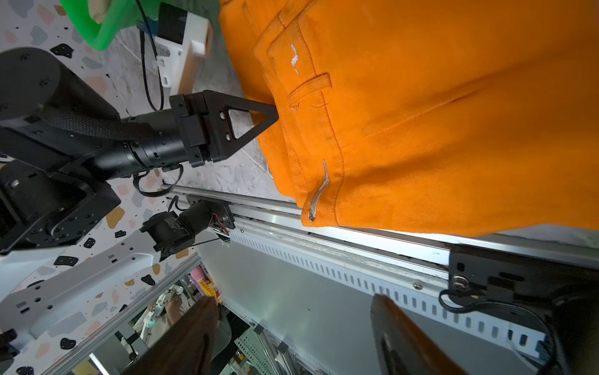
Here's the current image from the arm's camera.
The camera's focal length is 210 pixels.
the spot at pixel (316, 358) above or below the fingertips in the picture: below
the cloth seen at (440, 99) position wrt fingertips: right by 0.102m, up by 0.073m, forward by 0.099m
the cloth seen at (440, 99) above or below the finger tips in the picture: above
